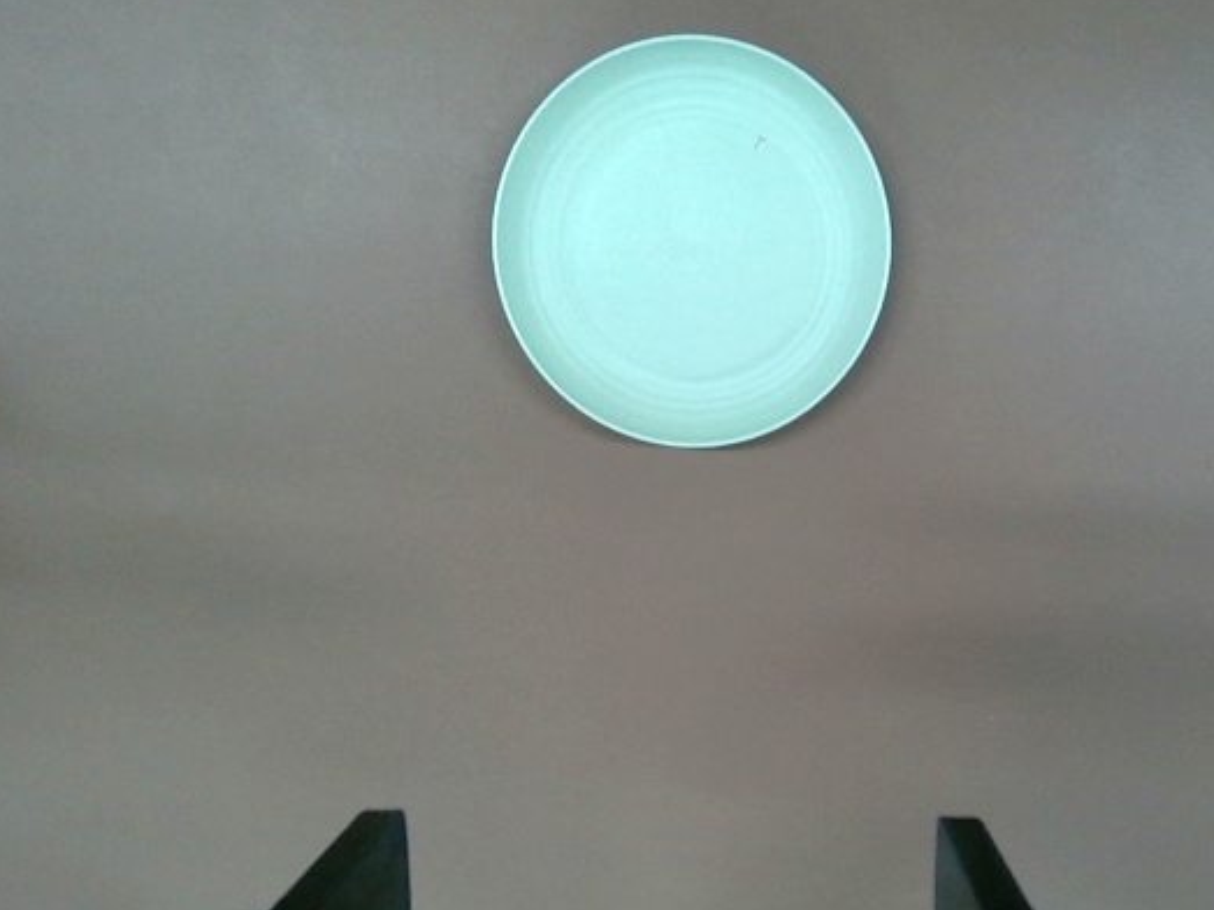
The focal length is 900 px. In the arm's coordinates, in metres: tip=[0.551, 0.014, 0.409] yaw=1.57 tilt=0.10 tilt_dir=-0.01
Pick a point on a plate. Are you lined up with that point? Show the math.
Plate: pixel (695, 237)
Spot straight below the gripper: (716, 462)
Gap right in the image ≈ -0.011 m
Gap up in the image ≈ 0.135 m
Image right, in the arm's axes = (cos(yaw), sin(yaw)) = (cos(1.57), sin(1.57)) = (0.001, 1.000)
Image up, in the arm's axes = (-sin(yaw), cos(yaw)) = (-1.000, 0.001)
Move = gap right · image right + gap up · image up = -0.011 · (0.001, 1.000) + 0.135 · (-1.000, 0.001) = (-0.135, -0.011) m
New position = tip + move = (0.551, 0.014) + (-0.135, -0.011) = (0.416, 0.003) m
Length of the move = √((-0.135)² + (-0.011)²) = 0.135 m
Lined up (within 0.02 m)? 0.135 ≥ 0.02, so no
